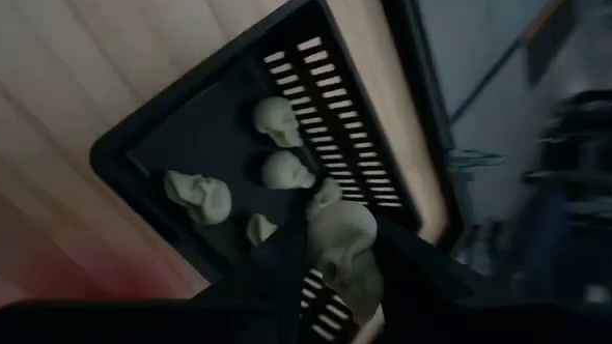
Query: In this picture, how far from the camera is the pale cream skull seen at 344,239? Tell me briefly.
Result: Approximately 9.8 centimeters.
Query: Tell me how far into the scene the point at 605,6 sits, measured from the camera. Tell me briefly.
Result: It's about 325.4 centimeters away.
Query: Give an estimate of the distance between the point at 25,245 and the pale cream skull seen at 344,239. Tell me briefly.
Result: My estimate is 12.5 centimeters.
Query: Which has the larger depth value, the point at 517,181 or the point at 330,29? Tell me briefly.
Result: It would be the point at 517,181.
Query: How far off is the point at 75,116 from whoever took this picture? Tell me briefly.
Result: The point at 75,116 sits about 13.6 centimeters away.
Query: Answer this for the image: the point at 146,235 closer to the camera than the point at 25,245?
Result: no
Query: Estimate the camera's range to the point at 0,40. Tell me briefly.
Result: I'd say 11.9 centimeters.
